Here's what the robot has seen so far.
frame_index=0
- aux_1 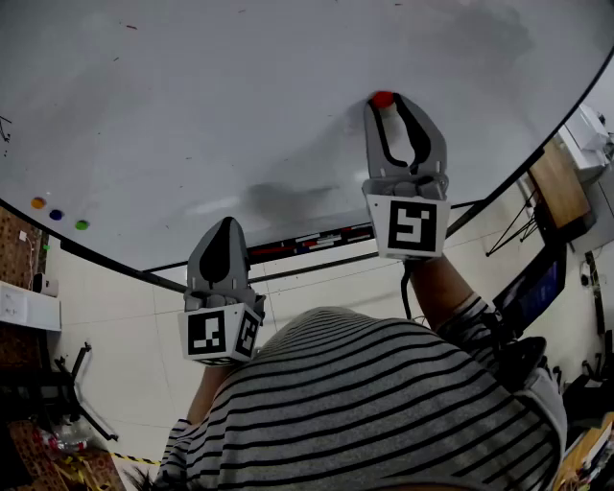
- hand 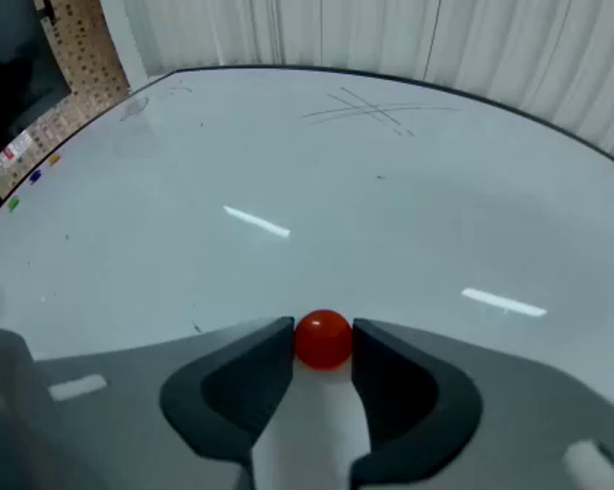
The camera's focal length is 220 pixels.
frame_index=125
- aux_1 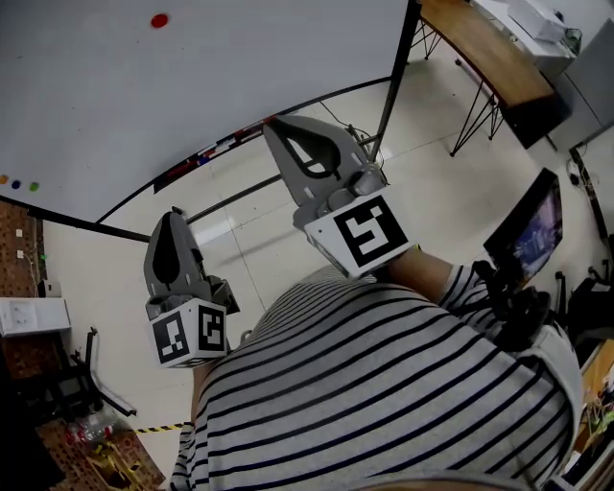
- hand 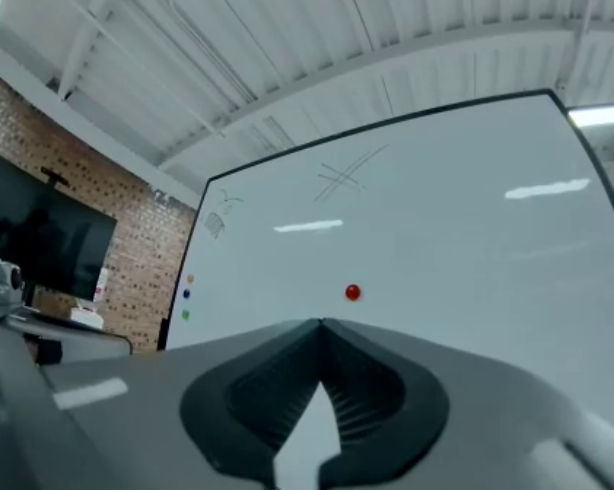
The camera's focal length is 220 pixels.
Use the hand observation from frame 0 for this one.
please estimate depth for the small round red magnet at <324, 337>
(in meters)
0.106m
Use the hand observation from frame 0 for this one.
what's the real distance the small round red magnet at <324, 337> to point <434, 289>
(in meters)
0.066m
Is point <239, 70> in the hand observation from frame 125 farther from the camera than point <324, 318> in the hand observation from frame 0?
yes
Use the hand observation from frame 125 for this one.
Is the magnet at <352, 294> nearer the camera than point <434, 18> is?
yes
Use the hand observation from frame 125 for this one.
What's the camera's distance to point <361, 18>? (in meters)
0.963m
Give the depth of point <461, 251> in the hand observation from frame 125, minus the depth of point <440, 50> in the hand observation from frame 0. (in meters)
-0.572m
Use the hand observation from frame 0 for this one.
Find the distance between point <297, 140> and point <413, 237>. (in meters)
0.147m
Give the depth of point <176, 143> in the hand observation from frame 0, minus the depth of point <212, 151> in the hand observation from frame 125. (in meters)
-1.947m
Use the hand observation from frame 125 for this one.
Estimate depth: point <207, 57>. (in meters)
1.279m
